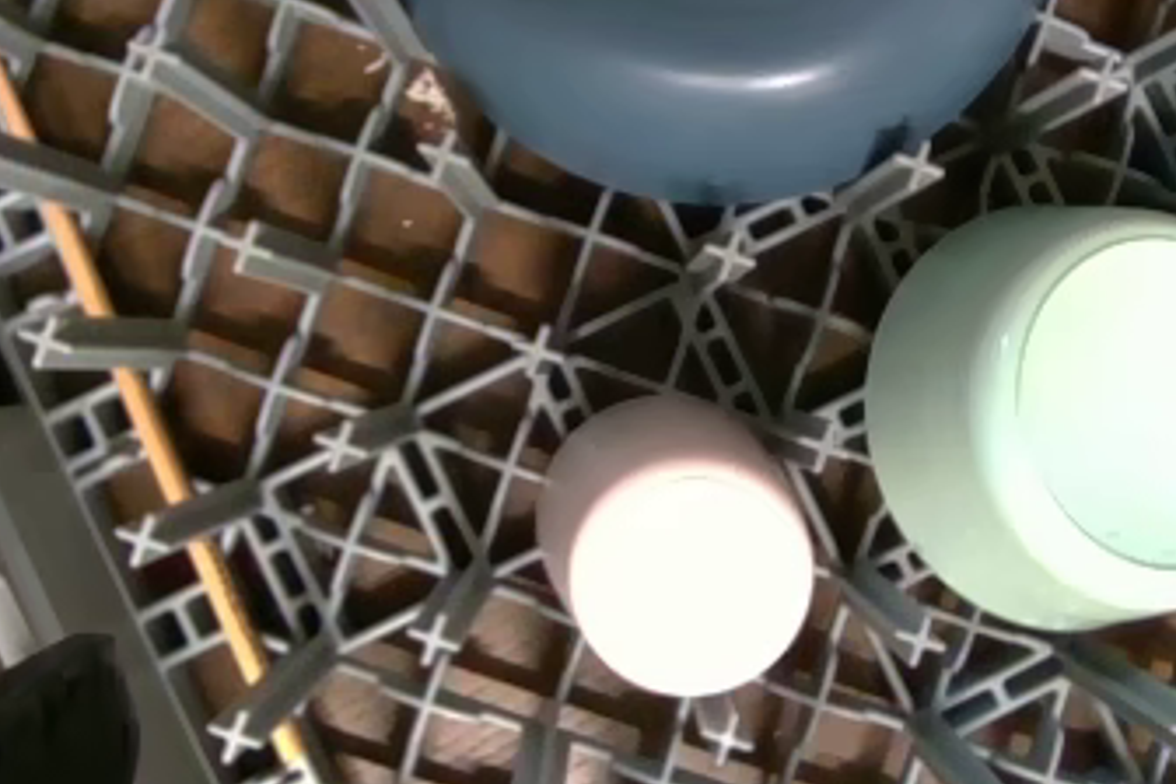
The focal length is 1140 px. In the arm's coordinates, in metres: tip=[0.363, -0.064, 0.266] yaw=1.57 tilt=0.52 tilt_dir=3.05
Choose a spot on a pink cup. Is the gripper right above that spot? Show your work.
Pink cup: at (673, 540)
Going straight down, the gripper lands at: (635, 527)
Error right in the picture ≈ 0.009 m
Error up in the picture ≈ -0.003 m
Picture right, in the arm's axes = (cos(yaw), sin(yaw)) = (cos(1.57), sin(1.57)) = (0.001, 1.000)
Picture up, in the arm's axes = (-sin(yaw), cos(yaw)) = (-1.000, 0.001)
Move = error right × picture right + error up × picture up = 0.009 × (0.001, 1.000) + (-0.003) × (-1.000, 0.001) = (0.003, 0.009) m
New position = tip + move = (0.363, -0.064) + (0.003, 0.009) = (0.366, -0.055) m
Distance to move = √(0.003² + 0.009²) = 0.009 m
Lined up (within 0.02 m)? 0.009 < 0.02, so yes
